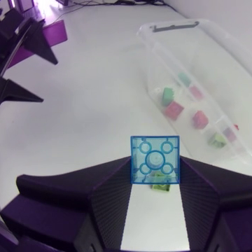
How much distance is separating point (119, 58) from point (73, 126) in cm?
24.9

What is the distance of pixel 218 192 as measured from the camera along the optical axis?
39mm

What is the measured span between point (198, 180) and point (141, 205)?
24.7cm

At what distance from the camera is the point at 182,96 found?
22.8 cm

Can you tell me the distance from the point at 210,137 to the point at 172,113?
111mm

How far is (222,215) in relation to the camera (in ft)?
0.112

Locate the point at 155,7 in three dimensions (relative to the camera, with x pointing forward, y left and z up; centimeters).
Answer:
(66.4, -12.6, 62.3)

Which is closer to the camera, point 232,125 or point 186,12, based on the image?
point 232,125

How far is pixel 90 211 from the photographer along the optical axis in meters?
0.043

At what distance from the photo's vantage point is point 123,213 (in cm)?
8.2

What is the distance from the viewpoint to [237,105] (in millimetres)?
287

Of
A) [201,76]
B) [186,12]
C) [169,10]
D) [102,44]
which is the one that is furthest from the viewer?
[169,10]

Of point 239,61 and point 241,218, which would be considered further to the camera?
point 239,61

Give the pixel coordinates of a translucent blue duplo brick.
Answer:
[154,160]

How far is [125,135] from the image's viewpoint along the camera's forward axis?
0.338 meters

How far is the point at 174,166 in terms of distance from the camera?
0.306 ft

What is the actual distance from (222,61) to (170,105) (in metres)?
0.161

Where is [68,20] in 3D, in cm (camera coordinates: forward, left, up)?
(61.8, 30.6, 49.6)
